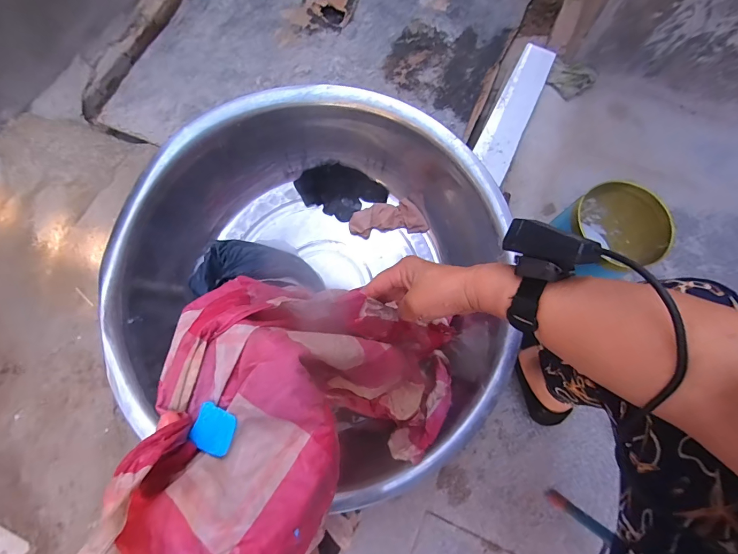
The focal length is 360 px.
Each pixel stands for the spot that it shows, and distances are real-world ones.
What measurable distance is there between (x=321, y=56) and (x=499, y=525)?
3.662 feet

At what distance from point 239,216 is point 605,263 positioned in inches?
26.42

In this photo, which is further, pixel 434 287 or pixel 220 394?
pixel 434 287

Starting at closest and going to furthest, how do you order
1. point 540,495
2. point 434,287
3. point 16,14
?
1. point 434,287
2. point 540,495
3. point 16,14

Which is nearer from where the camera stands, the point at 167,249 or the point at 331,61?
the point at 167,249

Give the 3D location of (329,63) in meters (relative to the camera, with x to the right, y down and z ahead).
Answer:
(-0.101, -0.550, 0.924)

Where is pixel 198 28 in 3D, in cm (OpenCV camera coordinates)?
(-45.4, -66.3, 95.6)

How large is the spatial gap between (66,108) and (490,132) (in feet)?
3.344

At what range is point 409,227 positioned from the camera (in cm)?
73.6

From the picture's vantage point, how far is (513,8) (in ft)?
3.206

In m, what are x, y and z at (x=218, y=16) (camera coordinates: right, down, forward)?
(-0.405, -0.700, 0.964)

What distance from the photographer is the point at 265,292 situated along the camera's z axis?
31.0cm

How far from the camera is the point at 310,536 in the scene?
22.9 cm

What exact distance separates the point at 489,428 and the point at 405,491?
19.4cm

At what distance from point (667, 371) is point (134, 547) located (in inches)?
13.02

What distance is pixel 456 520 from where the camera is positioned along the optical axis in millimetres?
640

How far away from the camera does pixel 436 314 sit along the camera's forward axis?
35.1 centimetres

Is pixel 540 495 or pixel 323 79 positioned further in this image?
pixel 323 79

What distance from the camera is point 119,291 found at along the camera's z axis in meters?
0.578

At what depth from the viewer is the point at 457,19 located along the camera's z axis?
0.971 meters

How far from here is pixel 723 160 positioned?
2.423 feet

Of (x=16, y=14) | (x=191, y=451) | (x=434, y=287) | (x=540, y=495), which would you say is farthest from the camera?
(x=16, y=14)

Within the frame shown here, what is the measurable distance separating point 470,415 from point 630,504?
248 mm
